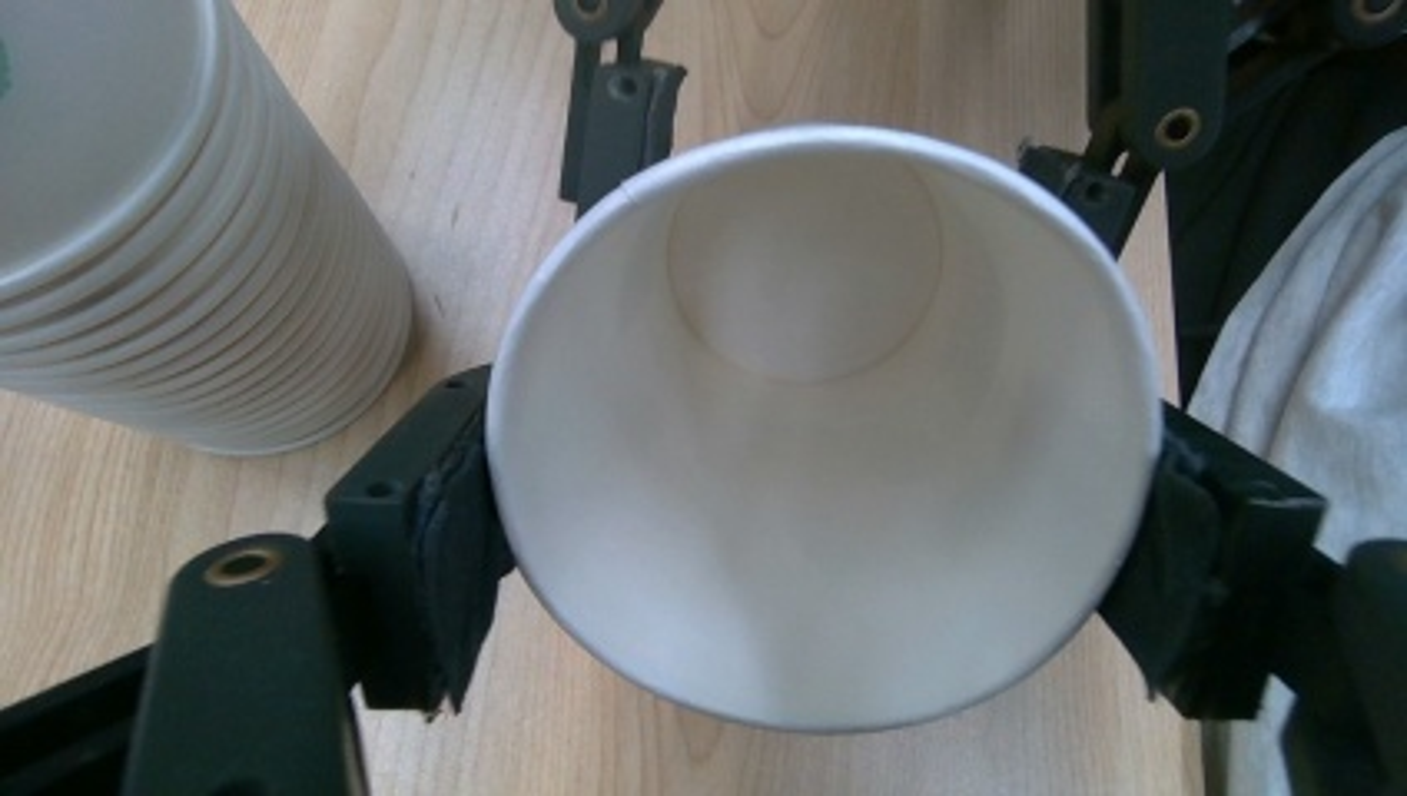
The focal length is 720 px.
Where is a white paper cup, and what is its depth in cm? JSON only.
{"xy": [824, 393], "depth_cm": 15.0}
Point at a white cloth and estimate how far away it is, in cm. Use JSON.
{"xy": [1302, 389], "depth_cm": 18.9}
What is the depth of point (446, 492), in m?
0.073
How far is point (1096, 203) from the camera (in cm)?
8.0
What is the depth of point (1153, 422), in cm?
7.5
